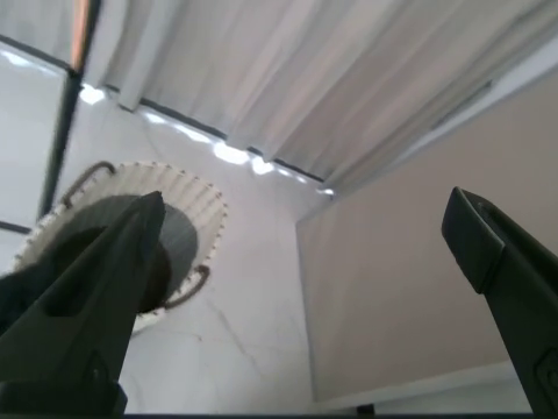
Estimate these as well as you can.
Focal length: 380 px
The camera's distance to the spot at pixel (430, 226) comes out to 4 ft.
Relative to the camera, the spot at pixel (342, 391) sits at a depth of 4 ft.
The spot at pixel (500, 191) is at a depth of 4 ft.
